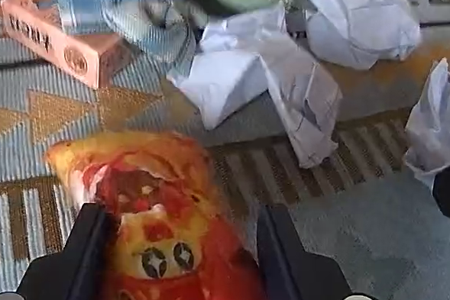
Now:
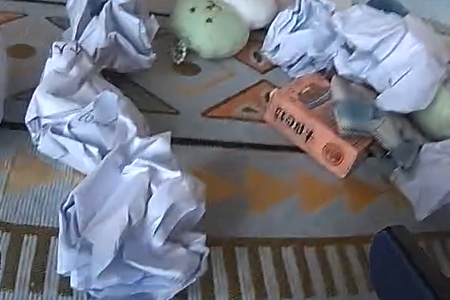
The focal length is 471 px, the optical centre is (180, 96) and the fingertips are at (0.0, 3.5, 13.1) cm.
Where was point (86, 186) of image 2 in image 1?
out of view
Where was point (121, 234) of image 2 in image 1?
out of view
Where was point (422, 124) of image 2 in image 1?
out of view
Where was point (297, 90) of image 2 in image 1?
out of view
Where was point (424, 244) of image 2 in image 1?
[216, 165]
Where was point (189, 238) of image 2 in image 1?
out of view
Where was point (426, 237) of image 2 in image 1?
[221, 152]
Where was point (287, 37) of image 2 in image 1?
out of view
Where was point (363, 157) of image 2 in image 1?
[124, 56]
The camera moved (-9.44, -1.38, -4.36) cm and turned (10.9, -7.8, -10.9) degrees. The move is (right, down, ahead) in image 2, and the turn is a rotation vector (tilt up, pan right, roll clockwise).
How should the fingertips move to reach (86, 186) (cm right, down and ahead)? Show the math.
Same point in image 1: out of view, so can't triangulate
Depth ≈ 14.0 cm
Right of the camera ≈ -2.9 cm
Down from the camera ≈ 2.8 cm
Offset = (right, down, depth) - fingertips = (-2.9, 2.8, 14.0) - (0.0, 3.5, 13.1) = (-2.9, -0.7, 0.9) cm
Is that point where the fingertips would close? maybe
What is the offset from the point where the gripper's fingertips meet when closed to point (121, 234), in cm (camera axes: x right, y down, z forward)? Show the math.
Same point in image 1: out of view, so can't triangulate
Depth ≈ 13.1 cm
Right of the camera ≈ -1.7 cm
Down from the camera ≈ 4.0 cm
Offset = (right, down, depth) - fingertips = (-1.7, 4.0, 13.1) - (0.0, 3.5, 13.1) = (-1.7, 0.5, 0.0) cm
Is that point where the fingertips would close? yes
